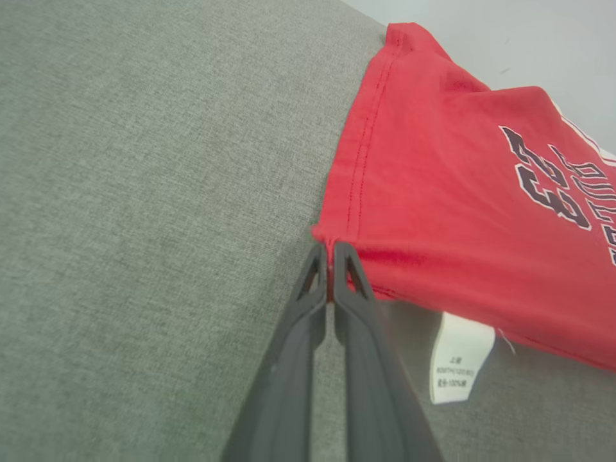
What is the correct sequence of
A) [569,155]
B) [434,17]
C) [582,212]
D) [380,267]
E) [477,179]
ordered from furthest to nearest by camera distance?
[434,17] → [569,155] → [582,212] → [477,179] → [380,267]

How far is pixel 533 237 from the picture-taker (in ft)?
0.61

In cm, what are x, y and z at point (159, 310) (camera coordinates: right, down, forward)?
(-5.3, 2.9, 11.2)

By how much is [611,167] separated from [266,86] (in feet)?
1.30

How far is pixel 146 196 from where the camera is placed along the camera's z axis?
12.9cm

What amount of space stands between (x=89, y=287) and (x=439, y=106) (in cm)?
23.9

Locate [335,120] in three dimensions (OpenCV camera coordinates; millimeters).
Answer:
(17, -67, 189)

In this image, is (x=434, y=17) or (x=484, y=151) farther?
(x=434, y=17)

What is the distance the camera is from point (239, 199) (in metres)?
0.14

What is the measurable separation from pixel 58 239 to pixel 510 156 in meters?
0.28

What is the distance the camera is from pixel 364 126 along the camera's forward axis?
0.625ft

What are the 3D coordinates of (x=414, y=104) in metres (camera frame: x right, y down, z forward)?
(0.074, -0.088, 0.211)

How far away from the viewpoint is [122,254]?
11.6 cm

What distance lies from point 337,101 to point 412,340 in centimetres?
15.0

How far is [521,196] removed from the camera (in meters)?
0.21

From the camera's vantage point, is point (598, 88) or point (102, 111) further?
point (598, 88)

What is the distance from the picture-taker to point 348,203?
0.508 ft

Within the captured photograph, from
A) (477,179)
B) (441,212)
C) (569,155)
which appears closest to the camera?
(441,212)

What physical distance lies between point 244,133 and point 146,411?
0.13m

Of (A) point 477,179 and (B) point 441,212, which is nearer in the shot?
(B) point 441,212

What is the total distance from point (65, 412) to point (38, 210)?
70mm

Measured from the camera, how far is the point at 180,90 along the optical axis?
0.527ft

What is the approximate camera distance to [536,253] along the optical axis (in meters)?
0.18
